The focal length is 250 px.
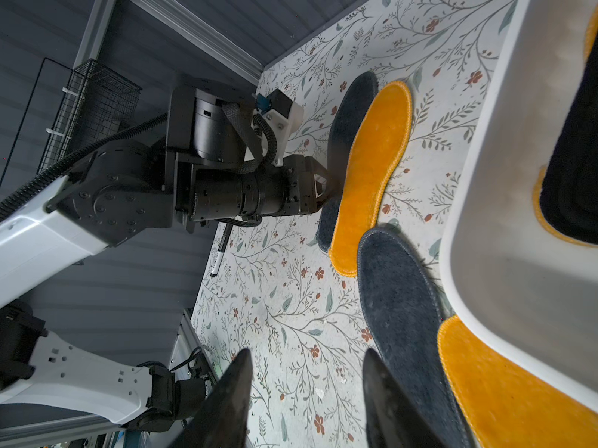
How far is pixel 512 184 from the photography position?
0.644 ft

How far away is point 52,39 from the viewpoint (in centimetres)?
54.2

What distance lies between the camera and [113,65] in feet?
2.05

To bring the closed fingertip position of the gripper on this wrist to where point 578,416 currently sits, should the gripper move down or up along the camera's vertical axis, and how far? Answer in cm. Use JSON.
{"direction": "down", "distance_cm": 5.9}

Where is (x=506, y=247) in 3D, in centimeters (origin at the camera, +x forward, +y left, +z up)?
(19.8, -16.9, -1.8)

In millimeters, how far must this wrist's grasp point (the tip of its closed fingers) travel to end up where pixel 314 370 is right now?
268

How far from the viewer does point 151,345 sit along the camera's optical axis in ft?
2.52

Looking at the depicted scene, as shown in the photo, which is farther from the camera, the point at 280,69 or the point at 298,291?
the point at 280,69

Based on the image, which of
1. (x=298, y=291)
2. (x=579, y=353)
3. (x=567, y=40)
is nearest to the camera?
(x=579, y=353)

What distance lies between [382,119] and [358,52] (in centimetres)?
16.3

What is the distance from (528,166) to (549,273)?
8.1 centimetres

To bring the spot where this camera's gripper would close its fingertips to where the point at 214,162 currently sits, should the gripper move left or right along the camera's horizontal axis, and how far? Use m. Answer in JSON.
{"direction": "left", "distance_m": 0.078}

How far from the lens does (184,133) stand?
209mm

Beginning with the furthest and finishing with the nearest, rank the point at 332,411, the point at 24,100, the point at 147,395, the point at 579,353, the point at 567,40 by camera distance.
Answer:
the point at 24,100, the point at 147,395, the point at 332,411, the point at 567,40, the point at 579,353

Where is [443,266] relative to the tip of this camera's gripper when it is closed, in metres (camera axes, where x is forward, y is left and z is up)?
(0.071, -0.094, 0.023)

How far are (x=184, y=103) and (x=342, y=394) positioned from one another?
12.51 inches

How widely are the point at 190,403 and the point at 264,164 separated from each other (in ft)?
1.53

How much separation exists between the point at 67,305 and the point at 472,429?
32.63 inches

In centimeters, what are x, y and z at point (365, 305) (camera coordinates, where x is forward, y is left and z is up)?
(28.0, -7.5, -8.5)

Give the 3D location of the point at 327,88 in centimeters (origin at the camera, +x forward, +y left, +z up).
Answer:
(45.4, -5.2, 23.1)

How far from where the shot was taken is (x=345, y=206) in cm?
33.4

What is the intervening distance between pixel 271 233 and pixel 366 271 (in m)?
0.25

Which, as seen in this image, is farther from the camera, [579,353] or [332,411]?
[332,411]

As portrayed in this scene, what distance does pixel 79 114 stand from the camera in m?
0.58

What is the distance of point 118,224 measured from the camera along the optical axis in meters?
0.21

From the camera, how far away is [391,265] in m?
0.27

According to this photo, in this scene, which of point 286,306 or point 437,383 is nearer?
point 437,383
